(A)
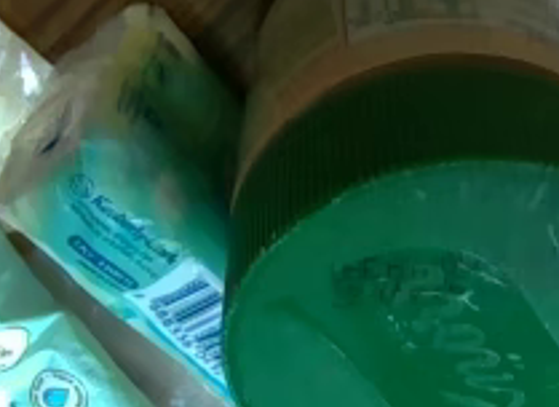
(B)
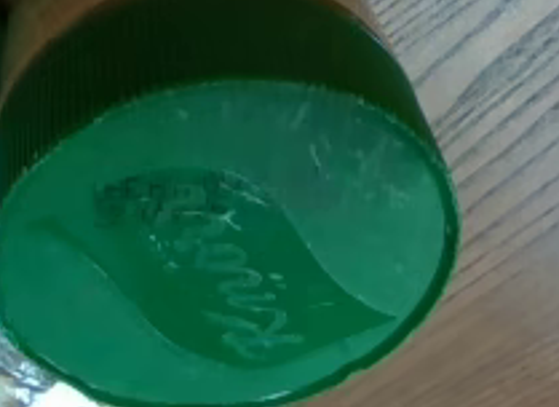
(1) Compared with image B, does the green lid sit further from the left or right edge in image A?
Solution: Left.
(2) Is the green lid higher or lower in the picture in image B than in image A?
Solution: Higher.
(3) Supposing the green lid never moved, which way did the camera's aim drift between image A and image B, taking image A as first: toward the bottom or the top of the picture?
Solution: The bottom.
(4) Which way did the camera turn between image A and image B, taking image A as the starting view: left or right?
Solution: Right.
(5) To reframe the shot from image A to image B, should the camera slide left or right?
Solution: Right.
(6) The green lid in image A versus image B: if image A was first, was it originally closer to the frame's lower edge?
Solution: Yes.
